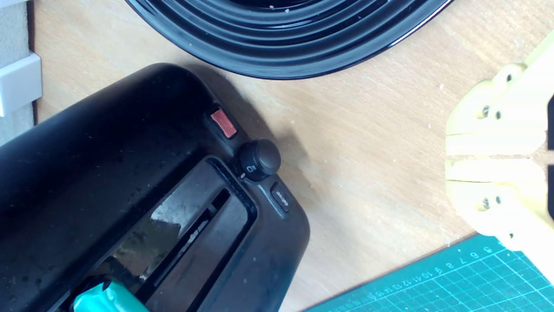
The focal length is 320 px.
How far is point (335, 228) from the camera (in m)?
0.370
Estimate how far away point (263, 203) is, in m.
0.285
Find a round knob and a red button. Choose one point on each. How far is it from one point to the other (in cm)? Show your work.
Round knob: pixel (260, 160), depth: about 27.3 cm
Red button: pixel (222, 123), depth: about 28.1 cm
Gap across the image: about 4.7 cm
Depth gap = 28.1 - 27.3 = 0.8 cm
Total distance = sqrt(gap across the image^2 + depth gap^2) = sqrt(4.7^2 + 0.8^2) = 4.8 cm
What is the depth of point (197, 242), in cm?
22.7
